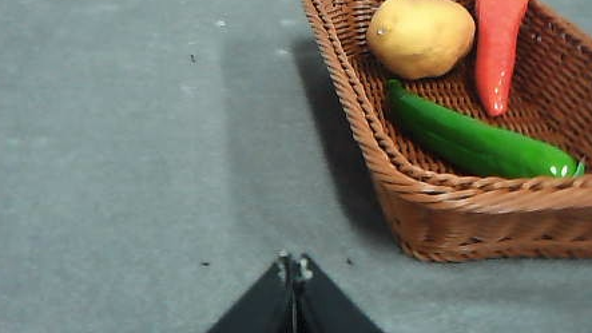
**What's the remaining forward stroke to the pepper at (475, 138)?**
About 21.8 cm

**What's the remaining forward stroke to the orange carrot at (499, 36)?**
About 33.8 cm

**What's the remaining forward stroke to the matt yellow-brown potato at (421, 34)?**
About 32.4 cm

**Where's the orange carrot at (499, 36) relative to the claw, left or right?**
Right

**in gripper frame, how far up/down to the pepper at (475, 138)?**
4.4 cm down

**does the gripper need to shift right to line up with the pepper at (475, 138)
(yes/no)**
Yes

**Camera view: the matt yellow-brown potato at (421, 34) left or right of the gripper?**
Right

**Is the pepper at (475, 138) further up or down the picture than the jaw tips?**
Up

